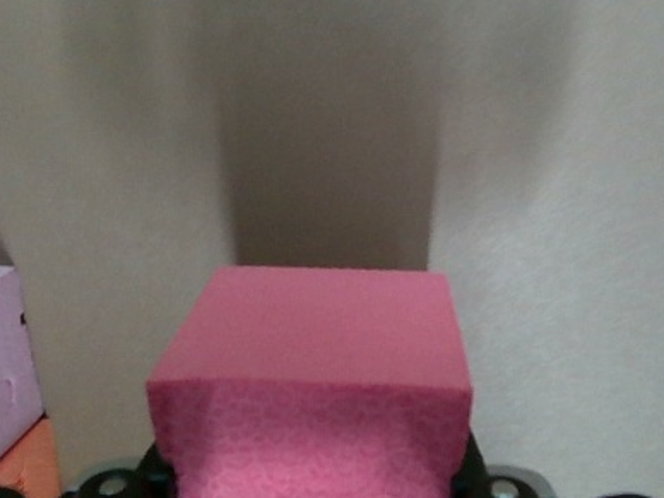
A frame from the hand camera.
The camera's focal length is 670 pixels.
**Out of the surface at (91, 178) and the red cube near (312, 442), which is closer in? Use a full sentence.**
Of the red cube near (312, 442) and the surface at (91, 178), the one nearer the lens is the red cube near (312, 442).

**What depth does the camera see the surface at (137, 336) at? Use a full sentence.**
In this image, the depth of the surface at (137, 336) is roughly 235 mm.

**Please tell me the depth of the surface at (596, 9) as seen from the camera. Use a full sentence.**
The distance between the lens and the surface at (596, 9) is 171 mm.

